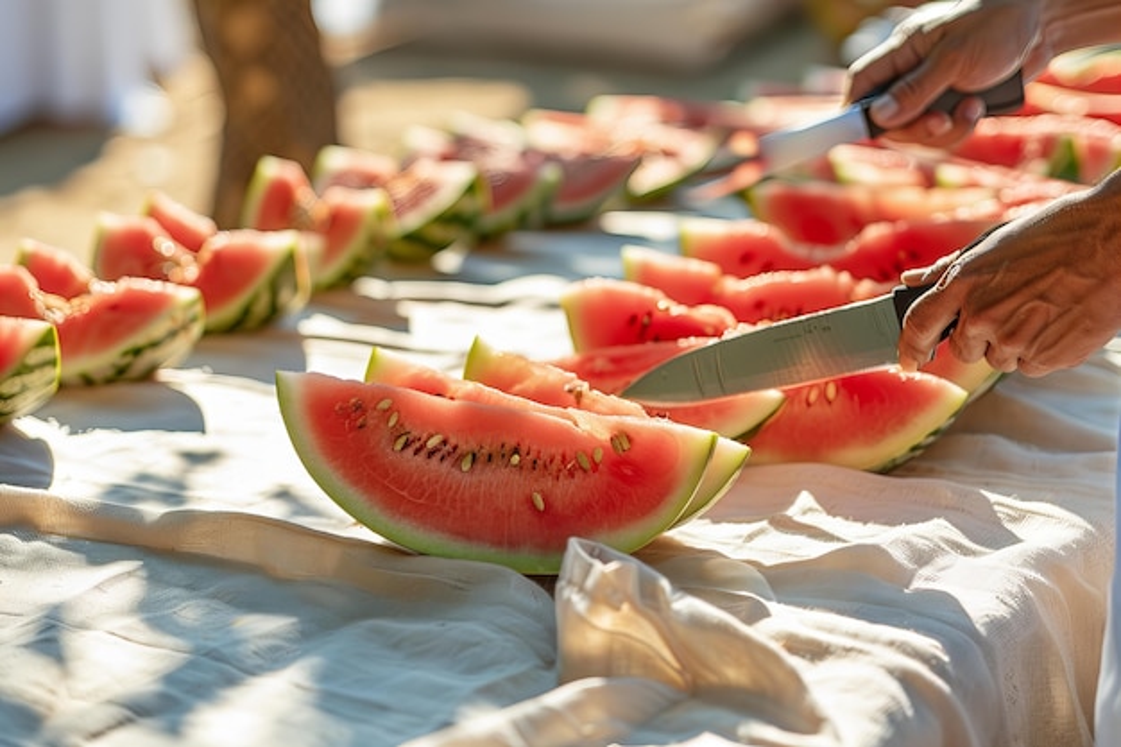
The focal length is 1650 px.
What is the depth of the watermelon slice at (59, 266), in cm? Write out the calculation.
Edges: (16, 255), (91, 284)
Physical size ≈ 10.8 cm
Size in pixels = √((91 − 16)² + (284 − 255)²) = 80 px
Depth = focal length × physical size / size in pixels = 1650 × 10.8 / 80 = 222.8 cm
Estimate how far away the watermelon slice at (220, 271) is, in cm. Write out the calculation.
Edges: (94, 266), (309, 288)
Physical size ≈ 30.5 cm
Size in pixels = √((309 − 94)² + (288 − 266)²) = 216 px
Depth = focal length × physical size / size in pixels = 1650 × 30.5 / 216 = 233.0 cm
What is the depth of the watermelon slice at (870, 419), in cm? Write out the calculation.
Edges: (750, 462), (966, 392)
Physical size ≈ 25.9 cm
Size in pixels = √((966 − 750)² + (462 − 392)²) = 227 px
Depth = focal length × physical size / size in pixels = 1650 × 25.9 / 227 = 188.3 cm
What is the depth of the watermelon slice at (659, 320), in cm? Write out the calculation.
Edges: (570, 336), (734, 317)
Physical size ≈ 20.7 cm
Size in pixels = √((734 − 570)² + (336 − 317)²) = 165 px
Depth = focal length × physical size / size in pixels = 1650 × 20.7 / 165 = 207.0 cm
